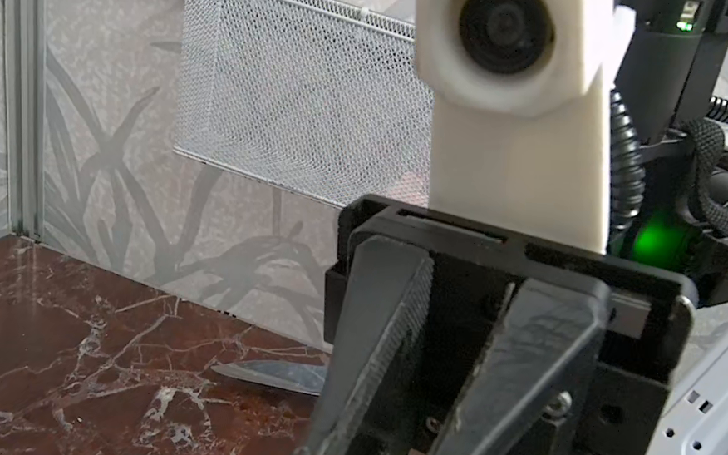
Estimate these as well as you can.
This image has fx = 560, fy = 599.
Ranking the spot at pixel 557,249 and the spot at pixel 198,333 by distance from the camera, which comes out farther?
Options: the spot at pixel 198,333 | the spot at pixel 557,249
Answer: the spot at pixel 198,333
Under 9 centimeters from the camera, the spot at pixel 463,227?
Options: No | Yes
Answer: No
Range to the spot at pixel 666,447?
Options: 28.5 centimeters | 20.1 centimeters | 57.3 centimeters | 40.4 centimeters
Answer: 40.4 centimeters
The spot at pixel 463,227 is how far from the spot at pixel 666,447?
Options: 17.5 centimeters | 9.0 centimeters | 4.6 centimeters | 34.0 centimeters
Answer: 34.0 centimeters
